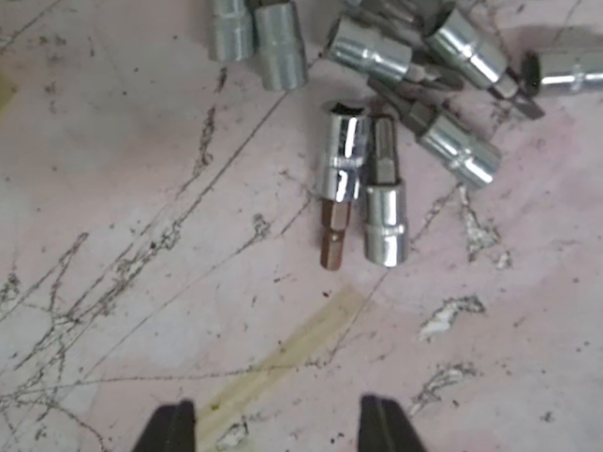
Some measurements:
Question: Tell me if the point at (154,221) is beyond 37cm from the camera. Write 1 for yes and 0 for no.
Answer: 0

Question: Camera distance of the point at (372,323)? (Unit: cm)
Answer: Approx. 17.1cm.

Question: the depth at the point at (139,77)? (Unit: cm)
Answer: Approx. 14.4cm.

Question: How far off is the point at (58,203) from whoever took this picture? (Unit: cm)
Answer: Approx. 15.7cm.

